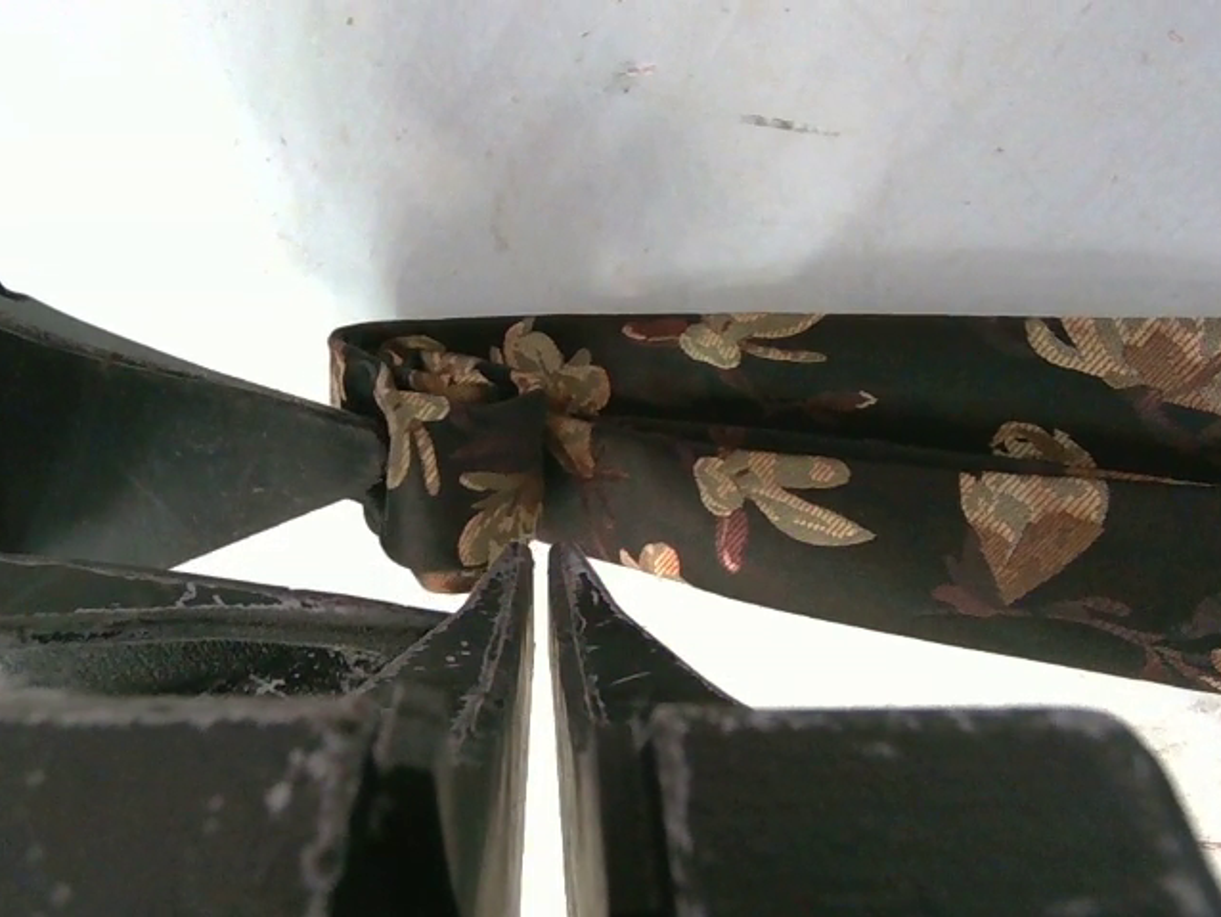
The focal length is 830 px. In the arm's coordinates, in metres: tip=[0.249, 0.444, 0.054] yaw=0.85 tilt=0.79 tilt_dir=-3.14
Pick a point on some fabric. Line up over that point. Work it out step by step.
Fabric: at (1038, 489)
Spot straight below the gripper: (618, 507)
Offset right in the image ≈ 0.074 m
Offset up in the image ≈ 0.017 m
Image right, in the arm's axes = (cos(yaw), sin(yaw)) = (cos(0.85), sin(0.85)) = (0.660, 0.751)
Image up, in the arm's axes = (-sin(yaw), cos(yaw)) = (-0.751, 0.660)
Move = offset right * image right + offset up * image up = 0.074 * (0.660, 0.751) + 0.017 * (-0.751, 0.660) = (0.036, 0.067) m
Target = tip + move = (0.249, 0.444) + (0.036, 0.067) = (0.285, 0.511) m
Length of the move = sqrt(0.036^2 + 0.067^2) = 0.076 m
Already lined up (within 0.02 m)? 0.076 >= 0.02, so no
